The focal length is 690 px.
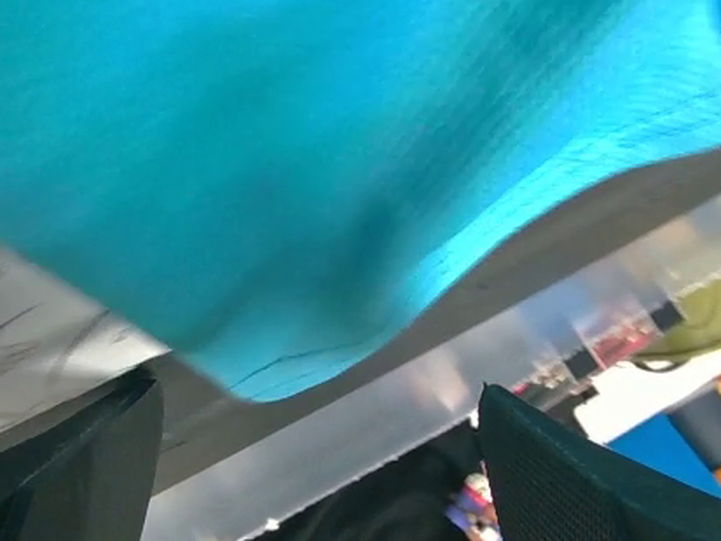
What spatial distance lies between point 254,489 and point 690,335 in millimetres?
831

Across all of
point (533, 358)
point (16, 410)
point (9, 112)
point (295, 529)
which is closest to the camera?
point (9, 112)

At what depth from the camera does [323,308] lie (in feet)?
0.422

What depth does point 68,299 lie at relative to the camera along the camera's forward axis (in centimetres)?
9.5

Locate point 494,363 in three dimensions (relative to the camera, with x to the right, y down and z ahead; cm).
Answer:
(7.9, 5.5, 40.6)

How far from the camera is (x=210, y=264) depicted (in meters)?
0.102

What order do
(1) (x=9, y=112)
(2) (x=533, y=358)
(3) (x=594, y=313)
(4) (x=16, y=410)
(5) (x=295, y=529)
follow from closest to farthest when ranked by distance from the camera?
(1) (x=9, y=112), (4) (x=16, y=410), (3) (x=594, y=313), (2) (x=533, y=358), (5) (x=295, y=529)

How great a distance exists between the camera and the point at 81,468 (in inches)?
3.83

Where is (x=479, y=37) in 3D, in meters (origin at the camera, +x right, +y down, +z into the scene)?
(0.015, -0.030, 0.090)

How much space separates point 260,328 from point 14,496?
5.4 centimetres

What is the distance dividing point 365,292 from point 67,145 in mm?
71

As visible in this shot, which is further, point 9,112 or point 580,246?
point 580,246

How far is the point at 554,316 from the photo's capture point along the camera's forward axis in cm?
35.8

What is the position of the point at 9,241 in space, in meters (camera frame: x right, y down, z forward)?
(-0.039, -0.003, 0.075)

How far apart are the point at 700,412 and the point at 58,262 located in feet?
8.140

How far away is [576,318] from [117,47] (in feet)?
1.275

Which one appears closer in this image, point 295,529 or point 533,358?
point 533,358

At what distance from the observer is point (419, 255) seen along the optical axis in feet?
0.410

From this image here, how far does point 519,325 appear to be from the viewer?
0.322 meters

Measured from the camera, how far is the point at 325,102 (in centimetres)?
8.6

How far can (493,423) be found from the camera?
13.3 cm

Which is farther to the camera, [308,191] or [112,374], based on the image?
[112,374]
